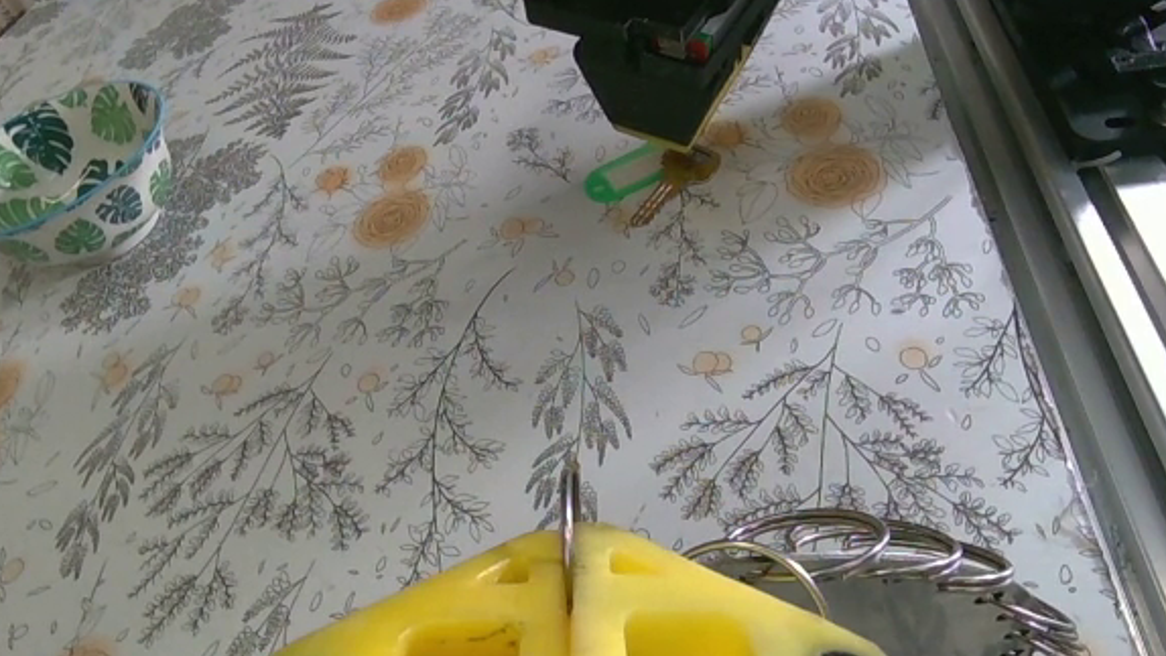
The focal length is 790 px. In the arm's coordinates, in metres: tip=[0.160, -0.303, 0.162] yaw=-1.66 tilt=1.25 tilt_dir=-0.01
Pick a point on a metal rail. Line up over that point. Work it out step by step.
Metal rail: at (1099, 195)
Going straight down, the gripper lands: below the image
Gap right in the image: about 0.171 m
Gap up in the image: about 0.188 m
Image right, in the arm's axes = (cos(yaw), sin(yaw)) = (cos(-1.66), sin(-1.66)) = (-0.089, -0.996)
Image up, in the arm's axes = (-sin(yaw), cos(yaw)) = (0.996, -0.089)
Move = gap right * image right + gap up * image up = 0.171 * (-0.089, -0.996) + 0.188 * (0.996, -0.089) = (0.172, -0.187) m
New position = tip + move = (0.160, -0.303) + (0.172, -0.187) = (0.332, -0.490) m
Length of the move = sqrt(0.172^2 + (-0.187)^2) = 0.254 m
Already lined up (within 0.02 m)? 0.254 >= 0.02, so no
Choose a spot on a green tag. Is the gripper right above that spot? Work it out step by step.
Green tag: at (616, 173)
Going straight down, the gripper lands: below the image
Gap right in the image: about -0.009 m
Gap up in the image: about 0.250 m
Image right, in the arm's axes = (cos(yaw), sin(yaw)) = (cos(-1.66), sin(-1.66)) = (-0.089, -0.996)
Image up, in the arm's axes = (-sin(yaw), cos(yaw)) = (0.996, -0.089)
Move = gap right * image right + gap up * image up = -0.009 * (-0.089, -0.996) + 0.250 * (0.996, -0.089) = (0.250, -0.013) m
New position = tip + move = (0.160, -0.303) + (0.250, -0.013) = (0.410, -0.316) m
Length of the move = sqrt(0.250^2 + (-0.013)^2) = 0.250 m
Lined up (within 0.02 m)? 0.250 >= 0.02, so no
